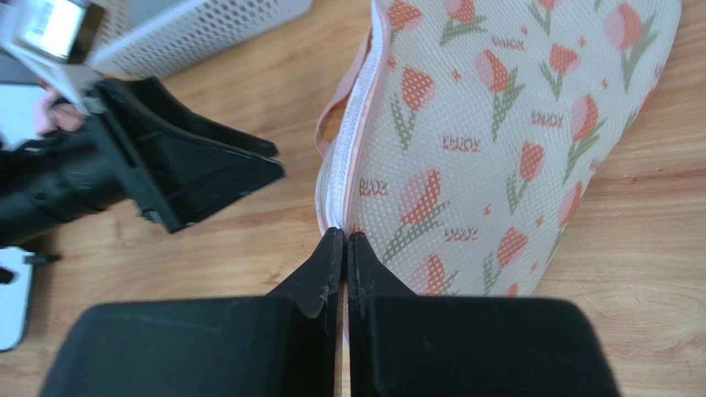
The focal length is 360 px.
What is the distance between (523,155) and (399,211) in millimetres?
85

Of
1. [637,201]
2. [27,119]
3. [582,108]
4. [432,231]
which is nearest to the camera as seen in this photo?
[432,231]

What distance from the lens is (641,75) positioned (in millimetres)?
223

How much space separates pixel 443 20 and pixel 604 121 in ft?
0.398

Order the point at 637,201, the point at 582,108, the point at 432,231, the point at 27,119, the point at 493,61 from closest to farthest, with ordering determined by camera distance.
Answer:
1. the point at 432,231
2. the point at 493,61
3. the point at 582,108
4. the point at 637,201
5. the point at 27,119

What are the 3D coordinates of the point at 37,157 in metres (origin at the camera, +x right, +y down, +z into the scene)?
(-0.206, -0.026, 0.233)

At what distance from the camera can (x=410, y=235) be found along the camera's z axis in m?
0.155

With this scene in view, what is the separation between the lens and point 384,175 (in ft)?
0.492

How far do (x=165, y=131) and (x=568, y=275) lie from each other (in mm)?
281

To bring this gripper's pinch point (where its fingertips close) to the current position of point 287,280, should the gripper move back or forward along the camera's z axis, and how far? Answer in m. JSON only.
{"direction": "back", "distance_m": 0.058}

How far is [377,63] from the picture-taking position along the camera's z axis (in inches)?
5.97

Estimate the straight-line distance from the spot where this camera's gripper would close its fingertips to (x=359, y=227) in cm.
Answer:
0.9

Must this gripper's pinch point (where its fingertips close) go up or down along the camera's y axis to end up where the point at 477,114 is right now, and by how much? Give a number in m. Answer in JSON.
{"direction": "up", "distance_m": 0.058}

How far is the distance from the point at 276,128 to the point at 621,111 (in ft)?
0.988

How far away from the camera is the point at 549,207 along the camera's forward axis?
20.3 centimetres

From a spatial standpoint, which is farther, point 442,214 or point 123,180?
point 123,180

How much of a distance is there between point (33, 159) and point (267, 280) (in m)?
0.210

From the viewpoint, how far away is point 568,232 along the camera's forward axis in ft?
0.809

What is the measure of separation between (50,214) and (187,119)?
0.119m

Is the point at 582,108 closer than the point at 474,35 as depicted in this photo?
No

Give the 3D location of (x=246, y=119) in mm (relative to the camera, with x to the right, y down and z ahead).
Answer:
(-118, -90, 411)

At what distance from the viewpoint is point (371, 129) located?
148mm

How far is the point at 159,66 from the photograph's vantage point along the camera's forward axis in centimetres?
44.6

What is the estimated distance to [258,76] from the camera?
41.4 cm

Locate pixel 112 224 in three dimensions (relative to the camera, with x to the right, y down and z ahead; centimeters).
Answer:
(-33.6, 3.9, 50.1)

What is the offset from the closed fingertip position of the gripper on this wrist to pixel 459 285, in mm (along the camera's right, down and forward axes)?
(54, 25, 21)
